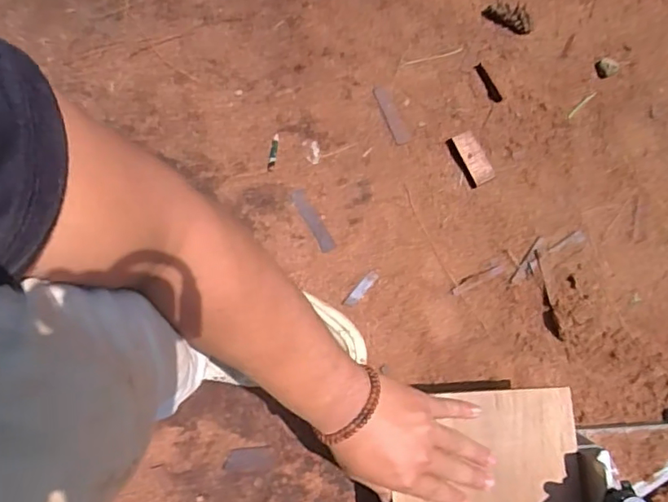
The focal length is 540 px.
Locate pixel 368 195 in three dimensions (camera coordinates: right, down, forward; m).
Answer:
(0.041, -0.066, 0.651)

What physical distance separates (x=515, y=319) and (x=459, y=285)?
72 mm

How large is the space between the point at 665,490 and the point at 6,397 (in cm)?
62.9

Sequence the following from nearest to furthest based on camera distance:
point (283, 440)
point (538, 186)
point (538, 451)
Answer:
point (538, 451)
point (283, 440)
point (538, 186)

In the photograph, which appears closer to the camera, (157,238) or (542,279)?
(157,238)

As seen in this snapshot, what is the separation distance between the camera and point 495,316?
2.030 feet

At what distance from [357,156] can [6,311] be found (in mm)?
512

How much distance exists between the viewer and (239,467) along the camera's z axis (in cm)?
58.8

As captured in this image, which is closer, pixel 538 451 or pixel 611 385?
pixel 538 451

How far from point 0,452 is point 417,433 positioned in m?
0.341

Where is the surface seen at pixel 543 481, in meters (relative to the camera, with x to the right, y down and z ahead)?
(0.193, 0.212, 0.501)

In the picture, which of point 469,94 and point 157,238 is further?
point 469,94

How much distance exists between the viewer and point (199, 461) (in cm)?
59.2

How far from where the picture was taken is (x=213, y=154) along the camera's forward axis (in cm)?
66.4

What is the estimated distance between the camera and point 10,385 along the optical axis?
17.3 cm

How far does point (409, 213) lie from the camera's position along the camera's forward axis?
0.646 meters

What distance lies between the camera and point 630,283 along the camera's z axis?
627 mm

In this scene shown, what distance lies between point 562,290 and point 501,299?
67mm

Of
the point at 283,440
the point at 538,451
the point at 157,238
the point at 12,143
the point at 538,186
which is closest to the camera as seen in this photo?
the point at 12,143

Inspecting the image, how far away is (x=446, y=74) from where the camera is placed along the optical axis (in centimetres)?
68.3

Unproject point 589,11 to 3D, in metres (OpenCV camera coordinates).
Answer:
(0.341, -0.320, 0.728)

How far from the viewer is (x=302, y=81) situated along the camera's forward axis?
0.689m

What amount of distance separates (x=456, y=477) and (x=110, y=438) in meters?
0.362
